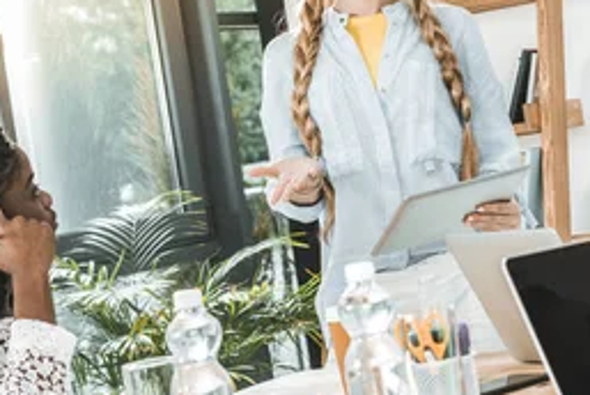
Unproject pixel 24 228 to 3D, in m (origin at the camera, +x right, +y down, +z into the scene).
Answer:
(-0.44, 0.05, 2.44)

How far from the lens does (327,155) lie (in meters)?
3.17

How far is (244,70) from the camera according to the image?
16.2ft

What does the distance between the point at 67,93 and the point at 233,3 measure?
76 centimetres

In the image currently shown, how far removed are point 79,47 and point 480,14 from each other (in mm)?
1233

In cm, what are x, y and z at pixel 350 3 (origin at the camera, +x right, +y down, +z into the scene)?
(12, -42, 320)

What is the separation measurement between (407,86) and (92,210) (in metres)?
1.63

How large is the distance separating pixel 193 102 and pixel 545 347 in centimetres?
335

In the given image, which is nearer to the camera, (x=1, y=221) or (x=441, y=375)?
(x=441, y=375)

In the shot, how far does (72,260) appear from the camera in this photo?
4299 mm

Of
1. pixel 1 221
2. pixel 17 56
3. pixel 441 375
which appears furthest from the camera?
pixel 17 56

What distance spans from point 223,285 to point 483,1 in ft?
3.96

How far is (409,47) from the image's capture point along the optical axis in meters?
3.15

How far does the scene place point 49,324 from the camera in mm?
2342

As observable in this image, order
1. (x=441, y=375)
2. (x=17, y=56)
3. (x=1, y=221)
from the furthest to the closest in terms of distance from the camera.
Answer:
(x=17, y=56), (x=1, y=221), (x=441, y=375)

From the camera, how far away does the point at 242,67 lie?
494 centimetres

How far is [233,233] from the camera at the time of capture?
4.85 m

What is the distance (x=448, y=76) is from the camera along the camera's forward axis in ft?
10.1

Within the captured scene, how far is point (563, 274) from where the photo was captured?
167 centimetres

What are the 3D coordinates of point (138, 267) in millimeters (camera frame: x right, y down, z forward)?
(-470, 210, 4545)

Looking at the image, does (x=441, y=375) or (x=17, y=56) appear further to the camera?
(x=17, y=56)

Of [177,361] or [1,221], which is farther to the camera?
[1,221]

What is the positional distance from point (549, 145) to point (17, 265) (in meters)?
2.12
